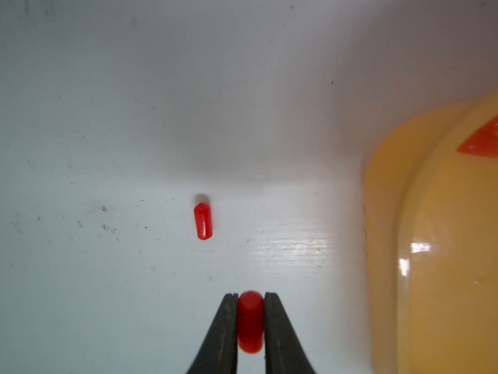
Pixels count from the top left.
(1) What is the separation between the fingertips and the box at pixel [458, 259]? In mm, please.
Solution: I estimate 142 mm.
